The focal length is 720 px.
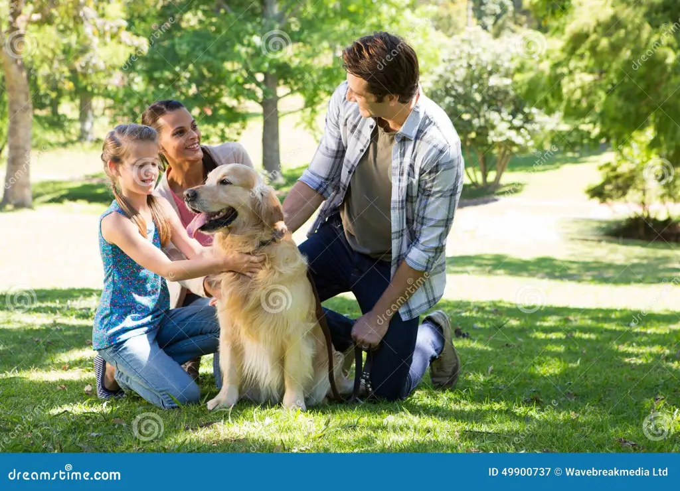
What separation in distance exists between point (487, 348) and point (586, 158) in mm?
31955

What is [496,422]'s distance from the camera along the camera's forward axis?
13.9 feet

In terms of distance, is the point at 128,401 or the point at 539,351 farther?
the point at 539,351

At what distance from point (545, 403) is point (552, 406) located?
0.11 meters

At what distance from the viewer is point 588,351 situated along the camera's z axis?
6664mm

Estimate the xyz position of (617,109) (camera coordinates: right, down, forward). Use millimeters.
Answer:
(5141, -2518, 13312)

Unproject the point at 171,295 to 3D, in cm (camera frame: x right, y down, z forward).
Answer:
(-122, 36, 519)

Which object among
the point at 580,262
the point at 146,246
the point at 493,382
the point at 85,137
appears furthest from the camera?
the point at 85,137

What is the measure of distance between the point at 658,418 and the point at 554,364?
1.65 meters

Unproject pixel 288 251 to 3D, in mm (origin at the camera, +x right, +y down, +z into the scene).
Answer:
(-301, 37, 4195)

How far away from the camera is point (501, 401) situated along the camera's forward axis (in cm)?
475

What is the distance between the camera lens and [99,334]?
4324 millimetres

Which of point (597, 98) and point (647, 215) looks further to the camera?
point (647, 215)

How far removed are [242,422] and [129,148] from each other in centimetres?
174

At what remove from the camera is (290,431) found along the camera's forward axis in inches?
152

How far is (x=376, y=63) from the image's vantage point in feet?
13.2

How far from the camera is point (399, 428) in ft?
13.2

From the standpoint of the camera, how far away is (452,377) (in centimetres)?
505

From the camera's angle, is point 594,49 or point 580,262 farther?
point 580,262

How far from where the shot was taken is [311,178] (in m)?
4.77

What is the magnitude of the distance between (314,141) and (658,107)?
945 inches

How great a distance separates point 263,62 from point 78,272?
14405mm

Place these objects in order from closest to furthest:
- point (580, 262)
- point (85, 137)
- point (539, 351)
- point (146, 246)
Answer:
point (146, 246)
point (539, 351)
point (580, 262)
point (85, 137)
